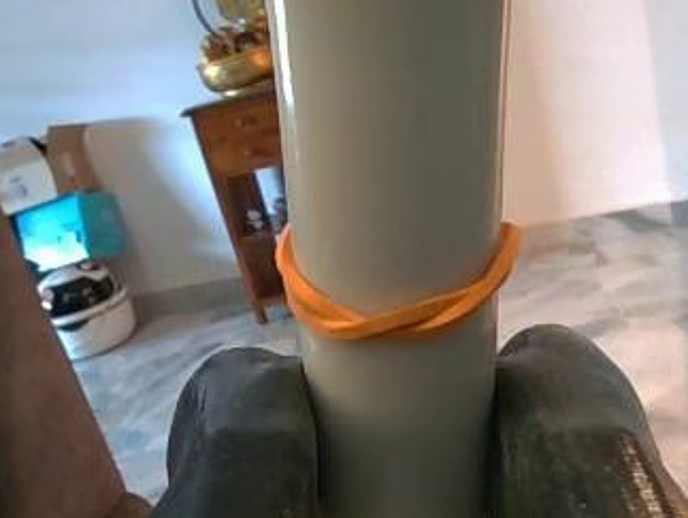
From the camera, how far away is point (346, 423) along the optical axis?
3.35 inches

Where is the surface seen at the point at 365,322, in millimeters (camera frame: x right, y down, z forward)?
(2, 6, 79)

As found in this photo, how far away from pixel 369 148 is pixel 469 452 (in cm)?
3.6

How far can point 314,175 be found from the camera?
77mm

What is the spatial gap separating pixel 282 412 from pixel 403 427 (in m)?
0.012

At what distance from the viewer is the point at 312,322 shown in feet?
0.272

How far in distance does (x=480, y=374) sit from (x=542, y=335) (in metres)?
0.022

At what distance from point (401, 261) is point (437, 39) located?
19mm

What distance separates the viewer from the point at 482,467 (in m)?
0.092

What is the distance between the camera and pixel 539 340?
0.347 ft

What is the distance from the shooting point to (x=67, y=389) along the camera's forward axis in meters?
0.845

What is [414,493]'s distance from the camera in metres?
0.088

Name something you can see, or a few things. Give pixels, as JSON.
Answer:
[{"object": "orange rubber band", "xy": [388, 322]}]

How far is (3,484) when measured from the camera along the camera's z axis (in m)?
0.763

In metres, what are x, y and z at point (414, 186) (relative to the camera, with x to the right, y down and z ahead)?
(0.006, -0.006, 0.075)
